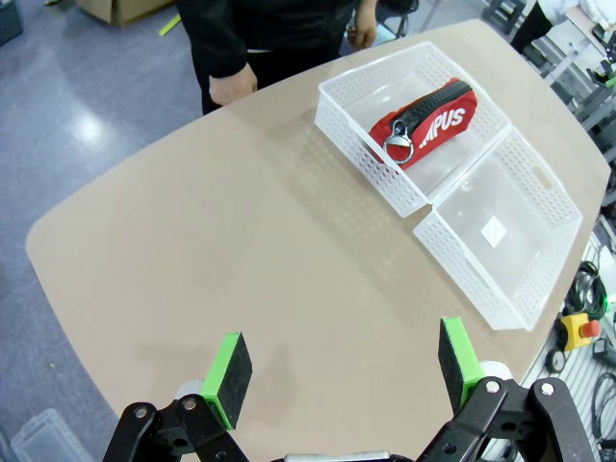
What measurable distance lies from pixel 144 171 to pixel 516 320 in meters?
0.520

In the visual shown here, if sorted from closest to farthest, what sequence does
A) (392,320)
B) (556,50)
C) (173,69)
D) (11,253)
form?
(392,320) → (11,253) → (173,69) → (556,50)

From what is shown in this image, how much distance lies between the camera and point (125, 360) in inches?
13.04

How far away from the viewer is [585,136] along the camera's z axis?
74.8 centimetres

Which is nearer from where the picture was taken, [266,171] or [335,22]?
[266,171]

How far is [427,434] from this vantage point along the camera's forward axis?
37.8cm

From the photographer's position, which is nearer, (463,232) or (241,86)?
(463,232)

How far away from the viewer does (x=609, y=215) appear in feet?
5.940

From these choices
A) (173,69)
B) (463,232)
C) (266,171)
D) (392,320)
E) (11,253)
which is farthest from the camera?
(173,69)

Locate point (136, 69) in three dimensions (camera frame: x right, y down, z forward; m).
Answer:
(-0.919, -0.883, 1.550)

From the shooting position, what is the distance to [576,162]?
674 mm

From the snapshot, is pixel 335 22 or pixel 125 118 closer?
pixel 335 22

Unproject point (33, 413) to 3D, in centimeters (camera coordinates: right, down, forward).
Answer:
(-104.3, 67.0, 88.9)

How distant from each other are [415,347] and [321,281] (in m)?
0.149

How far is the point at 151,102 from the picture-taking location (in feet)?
4.930

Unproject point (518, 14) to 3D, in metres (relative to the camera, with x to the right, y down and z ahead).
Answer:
(1.915, -2.025, 2.319)

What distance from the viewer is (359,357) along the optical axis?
0.396m

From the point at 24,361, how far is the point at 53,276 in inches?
43.03

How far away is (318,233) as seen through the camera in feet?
1.443

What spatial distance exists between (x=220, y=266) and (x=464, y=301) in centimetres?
33.4

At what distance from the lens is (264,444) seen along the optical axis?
0.335 meters

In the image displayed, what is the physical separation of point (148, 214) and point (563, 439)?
43.2 cm

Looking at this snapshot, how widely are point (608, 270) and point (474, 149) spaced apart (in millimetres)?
605
